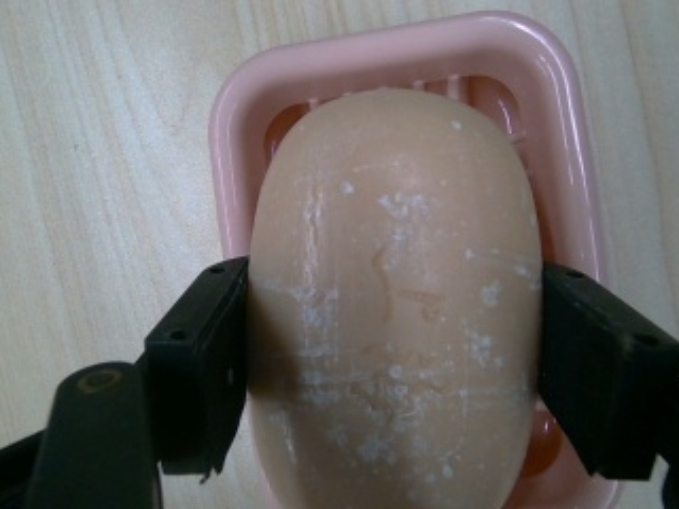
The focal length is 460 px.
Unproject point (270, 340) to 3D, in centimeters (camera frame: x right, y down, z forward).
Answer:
(-1.1, 1.4, 7.7)

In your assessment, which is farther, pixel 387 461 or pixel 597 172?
pixel 597 172

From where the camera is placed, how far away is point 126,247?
0.143 metres

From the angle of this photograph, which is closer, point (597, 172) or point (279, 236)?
point (279, 236)

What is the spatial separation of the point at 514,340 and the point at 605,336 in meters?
0.013

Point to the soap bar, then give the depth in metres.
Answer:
[393,308], 0.071 metres

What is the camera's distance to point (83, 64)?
0.142 meters

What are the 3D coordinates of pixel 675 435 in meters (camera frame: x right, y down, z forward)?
(0.047, 0.025, 0.064)

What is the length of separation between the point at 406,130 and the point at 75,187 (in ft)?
0.380

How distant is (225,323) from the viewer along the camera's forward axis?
2.89 inches

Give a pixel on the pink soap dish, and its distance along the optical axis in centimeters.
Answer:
(245,117), 10.7 centimeters

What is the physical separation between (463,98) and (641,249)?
0.072 meters

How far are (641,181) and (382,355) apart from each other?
0.106 meters

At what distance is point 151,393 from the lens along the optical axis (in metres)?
0.065

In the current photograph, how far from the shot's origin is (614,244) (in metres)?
0.132

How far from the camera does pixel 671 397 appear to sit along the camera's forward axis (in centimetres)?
6.5

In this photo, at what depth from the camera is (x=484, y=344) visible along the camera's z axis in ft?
0.237

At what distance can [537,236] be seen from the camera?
0.082 meters
